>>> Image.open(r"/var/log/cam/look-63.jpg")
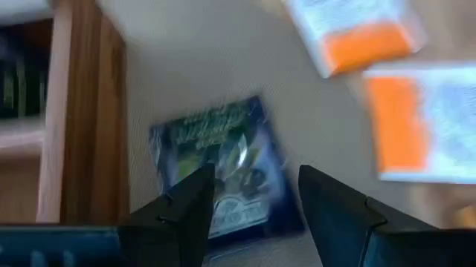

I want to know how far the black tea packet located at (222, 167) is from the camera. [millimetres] 128
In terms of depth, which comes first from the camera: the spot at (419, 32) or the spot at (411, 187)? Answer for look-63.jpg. spot at (411, 187)
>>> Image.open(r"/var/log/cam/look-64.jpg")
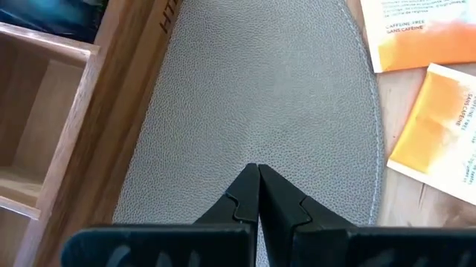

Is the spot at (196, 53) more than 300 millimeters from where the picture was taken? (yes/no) No
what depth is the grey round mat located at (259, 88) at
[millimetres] 150
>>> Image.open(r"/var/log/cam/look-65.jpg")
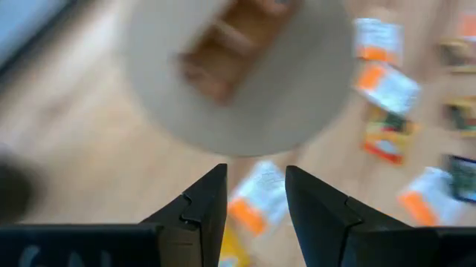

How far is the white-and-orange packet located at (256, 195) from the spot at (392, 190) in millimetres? 193
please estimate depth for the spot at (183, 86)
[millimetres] 350
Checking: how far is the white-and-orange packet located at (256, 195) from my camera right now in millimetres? 315
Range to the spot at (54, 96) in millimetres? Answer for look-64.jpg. 153
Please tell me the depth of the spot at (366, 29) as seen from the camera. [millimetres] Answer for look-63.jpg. 148
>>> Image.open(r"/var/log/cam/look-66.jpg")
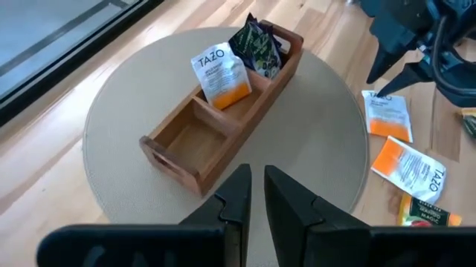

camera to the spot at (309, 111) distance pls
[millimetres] 348
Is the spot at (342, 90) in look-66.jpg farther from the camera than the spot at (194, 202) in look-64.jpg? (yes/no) Yes
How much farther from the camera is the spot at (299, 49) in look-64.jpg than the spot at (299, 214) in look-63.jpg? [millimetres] 31
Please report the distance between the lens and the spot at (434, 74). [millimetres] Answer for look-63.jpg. 136
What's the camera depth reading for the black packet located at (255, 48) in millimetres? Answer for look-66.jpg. 315
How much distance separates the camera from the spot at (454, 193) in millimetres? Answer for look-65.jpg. 339
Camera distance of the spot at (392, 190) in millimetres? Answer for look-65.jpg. 335
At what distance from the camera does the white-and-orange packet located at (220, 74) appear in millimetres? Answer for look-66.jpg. 292
